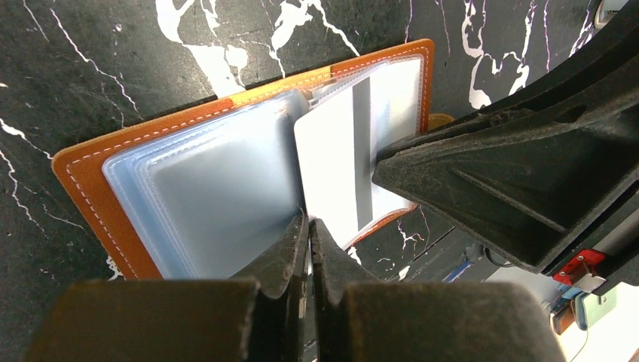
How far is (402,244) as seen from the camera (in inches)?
9.16

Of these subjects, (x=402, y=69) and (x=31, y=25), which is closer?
(x=31, y=25)

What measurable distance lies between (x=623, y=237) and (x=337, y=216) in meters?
0.111

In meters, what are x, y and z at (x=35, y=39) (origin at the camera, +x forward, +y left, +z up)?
(0.084, 0.073, 0.038)

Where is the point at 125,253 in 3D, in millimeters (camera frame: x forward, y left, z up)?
(115, 67, -24)

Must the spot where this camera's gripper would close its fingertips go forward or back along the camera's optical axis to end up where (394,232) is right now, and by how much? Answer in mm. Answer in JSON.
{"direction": "forward", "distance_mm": 70}

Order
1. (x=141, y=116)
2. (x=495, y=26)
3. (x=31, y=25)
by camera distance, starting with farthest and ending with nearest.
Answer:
(x=495, y=26)
(x=141, y=116)
(x=31, y=25)

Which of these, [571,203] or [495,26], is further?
[495,26]

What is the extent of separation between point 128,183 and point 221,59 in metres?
0.051

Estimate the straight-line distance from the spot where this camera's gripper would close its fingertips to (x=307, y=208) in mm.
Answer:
7

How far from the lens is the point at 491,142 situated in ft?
0.406

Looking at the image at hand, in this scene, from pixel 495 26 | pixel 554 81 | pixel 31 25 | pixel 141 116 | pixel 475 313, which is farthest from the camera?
pixel 495 26

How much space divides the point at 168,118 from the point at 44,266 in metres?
0.066

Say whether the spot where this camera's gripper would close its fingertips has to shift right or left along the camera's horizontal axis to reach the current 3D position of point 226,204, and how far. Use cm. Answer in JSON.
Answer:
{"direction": "left", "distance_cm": 3.1}

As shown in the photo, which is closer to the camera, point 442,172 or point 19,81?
point 19,81

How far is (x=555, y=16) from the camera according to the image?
0.214 m

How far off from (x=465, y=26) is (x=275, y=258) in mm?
159

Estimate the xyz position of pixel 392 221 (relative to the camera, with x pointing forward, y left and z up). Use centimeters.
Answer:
(21.2, -5.1, -2.4)

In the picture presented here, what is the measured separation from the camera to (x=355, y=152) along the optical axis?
0.506ft

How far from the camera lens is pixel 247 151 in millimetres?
123

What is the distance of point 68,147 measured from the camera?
96mm

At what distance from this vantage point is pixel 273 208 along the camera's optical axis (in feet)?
0.461

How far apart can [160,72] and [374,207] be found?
4.91 inches

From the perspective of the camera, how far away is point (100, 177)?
0.101m

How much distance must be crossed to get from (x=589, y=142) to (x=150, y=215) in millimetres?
153

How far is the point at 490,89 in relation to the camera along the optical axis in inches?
8.21

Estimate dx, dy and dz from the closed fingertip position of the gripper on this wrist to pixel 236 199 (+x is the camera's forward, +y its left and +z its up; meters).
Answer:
(-0.022, 0.028, 0.012)
